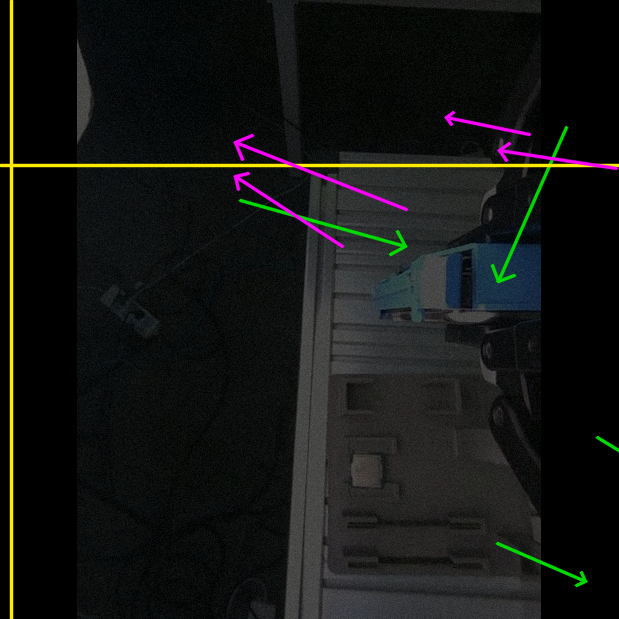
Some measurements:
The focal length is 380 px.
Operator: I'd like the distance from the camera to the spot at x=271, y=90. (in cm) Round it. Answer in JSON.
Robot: {"estimate_cm": 149}
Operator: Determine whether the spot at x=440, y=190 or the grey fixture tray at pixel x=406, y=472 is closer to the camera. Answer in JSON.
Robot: {"estimate": "grey fixture tray at pixel x=406, y=472"}
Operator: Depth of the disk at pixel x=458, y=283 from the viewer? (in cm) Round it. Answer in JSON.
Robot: {"estimate_cm": 12}
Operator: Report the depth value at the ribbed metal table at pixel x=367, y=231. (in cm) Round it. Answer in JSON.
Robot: {"estimate_cm": 50}
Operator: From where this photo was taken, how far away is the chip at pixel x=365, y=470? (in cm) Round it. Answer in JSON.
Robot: {"estimate_cm": 40}
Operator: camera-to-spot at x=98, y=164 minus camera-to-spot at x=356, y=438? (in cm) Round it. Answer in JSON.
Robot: {"estimate_cm": 99}
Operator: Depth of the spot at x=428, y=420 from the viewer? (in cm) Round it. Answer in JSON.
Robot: {"estimate_cm": 43}
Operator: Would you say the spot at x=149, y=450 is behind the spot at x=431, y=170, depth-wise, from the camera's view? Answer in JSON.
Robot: {"estimate": true}
